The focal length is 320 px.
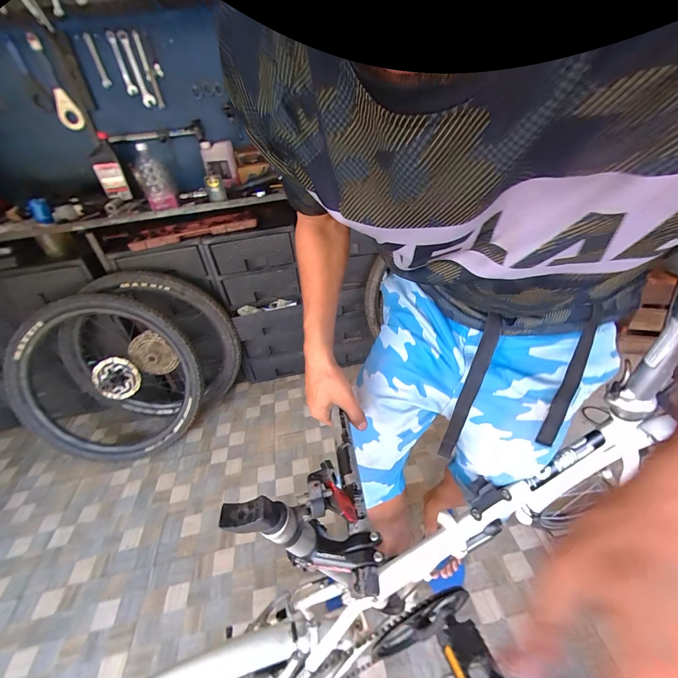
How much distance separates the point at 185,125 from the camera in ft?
4.13

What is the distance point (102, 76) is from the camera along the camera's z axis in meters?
1.15

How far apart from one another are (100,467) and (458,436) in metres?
1.49

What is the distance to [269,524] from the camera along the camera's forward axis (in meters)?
0.31

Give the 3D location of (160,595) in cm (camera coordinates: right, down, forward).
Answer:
(-52.9, 76.1, 93.6)

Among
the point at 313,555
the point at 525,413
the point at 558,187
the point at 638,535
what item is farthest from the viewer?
the point at 525,413

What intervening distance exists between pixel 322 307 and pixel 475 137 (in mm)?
335

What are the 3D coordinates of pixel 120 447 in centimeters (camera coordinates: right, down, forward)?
(-88.5, 43.8, 127.8)

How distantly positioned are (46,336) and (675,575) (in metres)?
1.63

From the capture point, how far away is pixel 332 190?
25.8cm

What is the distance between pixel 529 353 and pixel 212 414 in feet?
4.54

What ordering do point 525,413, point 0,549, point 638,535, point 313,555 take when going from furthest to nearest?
1. point 0,549
2. point 525,413
3. point 313,555
4. point 638,535

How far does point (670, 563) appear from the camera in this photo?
0.508ft

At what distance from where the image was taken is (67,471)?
131.6 cm

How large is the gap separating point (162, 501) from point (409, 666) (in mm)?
944

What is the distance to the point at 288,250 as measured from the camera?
130.2 centimetres

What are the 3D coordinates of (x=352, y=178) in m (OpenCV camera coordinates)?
(0.010, -0.114, 0.223)

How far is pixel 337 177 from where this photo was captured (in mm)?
233

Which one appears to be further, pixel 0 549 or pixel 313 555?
pixel 0 549

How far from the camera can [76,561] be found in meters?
1.03

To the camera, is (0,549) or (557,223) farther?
(0,549)

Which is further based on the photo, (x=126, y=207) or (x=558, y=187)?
(x=126, y=207)

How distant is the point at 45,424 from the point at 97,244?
74.8cm
